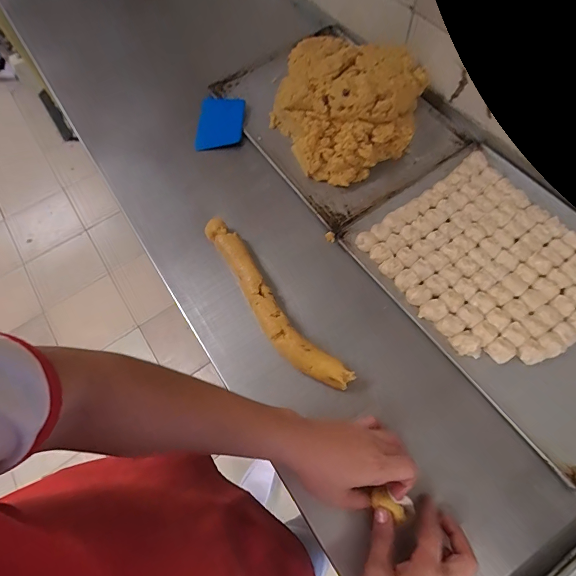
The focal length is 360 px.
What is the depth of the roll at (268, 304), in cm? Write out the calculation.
Edges: (204, 227), (340, 390)
Real size ≈ 31.8 cm
Apparent size = sqrt((340 - 204)^2 + (390 - 227)^2) = 212 px
Depth = focal length * real size / apparent size = 360 * 31.8 / 212 = 54.0 cm
